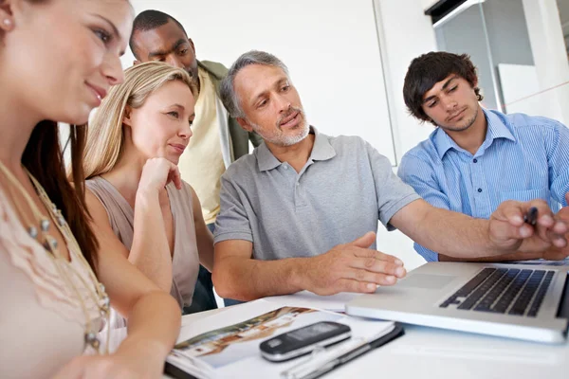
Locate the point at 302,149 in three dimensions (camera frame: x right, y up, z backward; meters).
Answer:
(0.07, 0.14, -1.46)

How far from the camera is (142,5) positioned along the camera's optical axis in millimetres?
2570

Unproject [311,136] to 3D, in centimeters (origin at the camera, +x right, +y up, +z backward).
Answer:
(10, 19, -152)

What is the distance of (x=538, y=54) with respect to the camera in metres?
2.51

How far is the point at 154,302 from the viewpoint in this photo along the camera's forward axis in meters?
0.68

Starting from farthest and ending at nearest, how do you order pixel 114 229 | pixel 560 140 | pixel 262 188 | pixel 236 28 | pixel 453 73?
pixel 236 28, pixel 453 73, pixel 560 140, pixel 262 188, pixel 114 229

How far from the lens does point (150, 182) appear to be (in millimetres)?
1111

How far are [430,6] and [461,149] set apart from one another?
1.99 meters

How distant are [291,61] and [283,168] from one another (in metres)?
1.77

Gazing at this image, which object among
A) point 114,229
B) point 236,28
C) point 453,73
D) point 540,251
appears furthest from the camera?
point 236,28

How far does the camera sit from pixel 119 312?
0.78 metres

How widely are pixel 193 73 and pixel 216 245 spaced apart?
103 cm

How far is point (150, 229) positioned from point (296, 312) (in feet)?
1.63

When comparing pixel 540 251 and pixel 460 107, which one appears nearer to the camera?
pixel 540 251

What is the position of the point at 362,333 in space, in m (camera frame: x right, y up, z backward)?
(0.11, -0.21, -0.58)

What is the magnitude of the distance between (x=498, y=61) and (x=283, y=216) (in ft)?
7.60

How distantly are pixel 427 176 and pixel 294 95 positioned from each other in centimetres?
65

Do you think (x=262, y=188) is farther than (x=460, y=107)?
No

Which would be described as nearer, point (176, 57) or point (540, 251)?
point (540, 251)

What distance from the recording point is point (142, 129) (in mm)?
1262

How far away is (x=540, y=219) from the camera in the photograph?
2.43ft

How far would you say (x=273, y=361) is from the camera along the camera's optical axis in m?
0.51

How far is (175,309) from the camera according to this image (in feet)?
2.28
